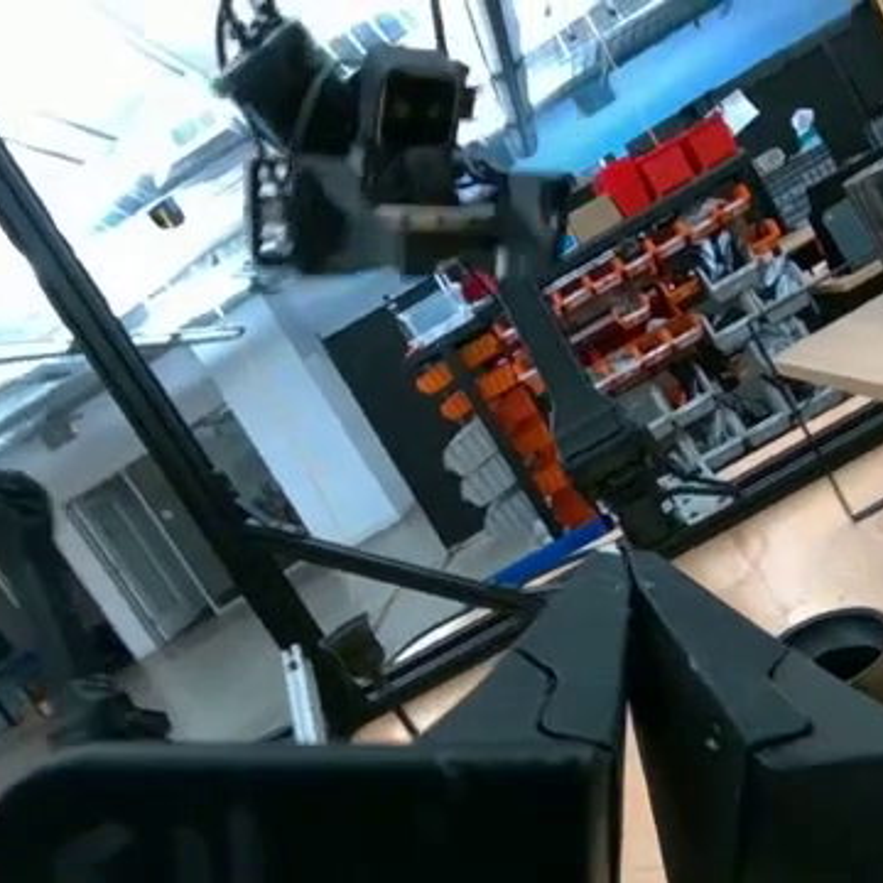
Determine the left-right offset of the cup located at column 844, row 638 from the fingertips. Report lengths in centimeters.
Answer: right by 5.7 centimeters
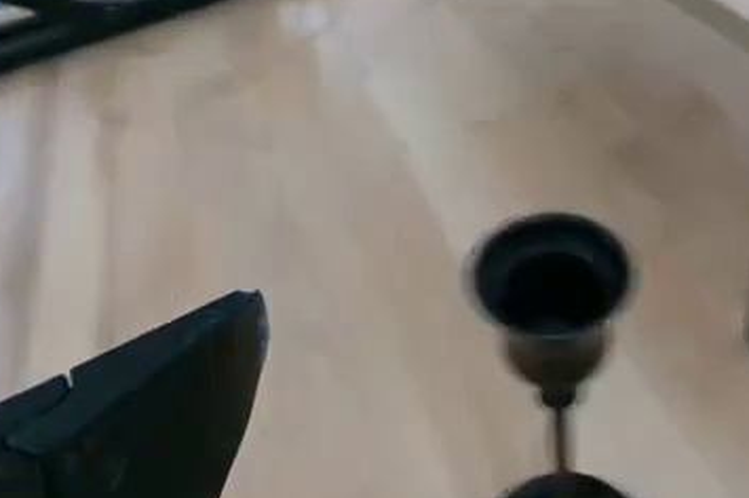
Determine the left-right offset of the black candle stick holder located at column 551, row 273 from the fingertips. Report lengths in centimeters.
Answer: right by 1.1 centimeters
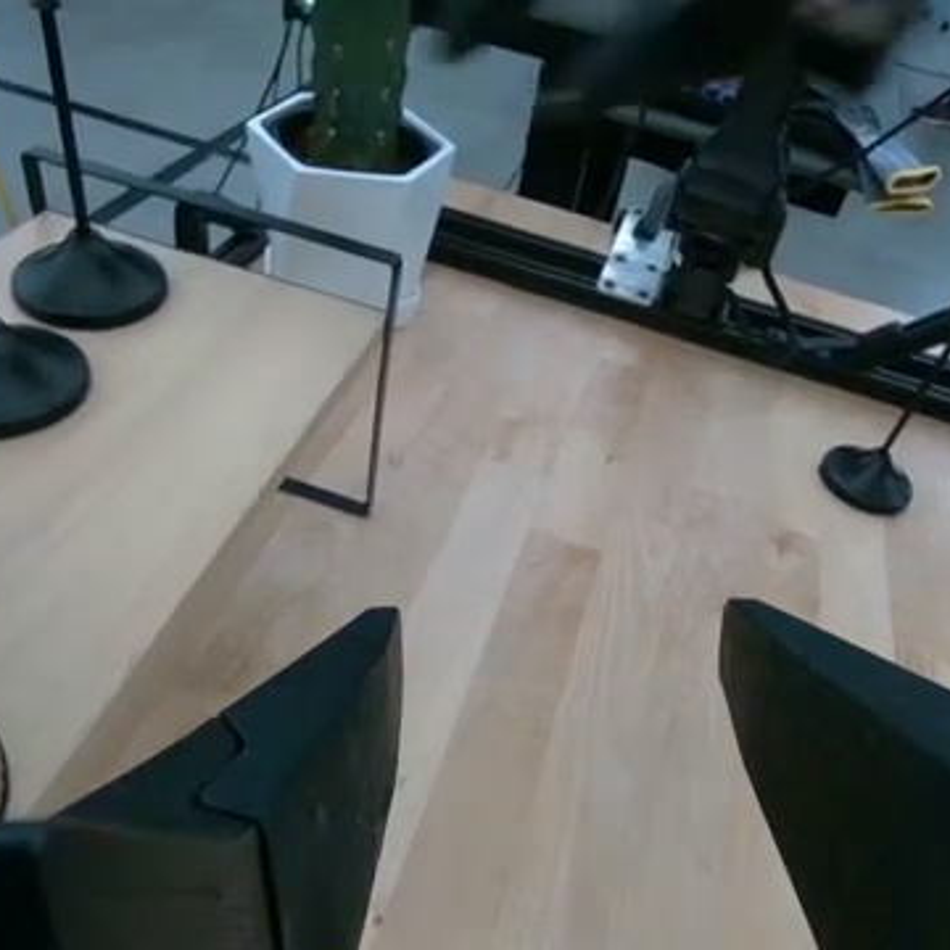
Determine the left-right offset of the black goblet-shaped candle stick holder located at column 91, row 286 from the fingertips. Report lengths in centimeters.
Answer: left by 18.7 centimeters
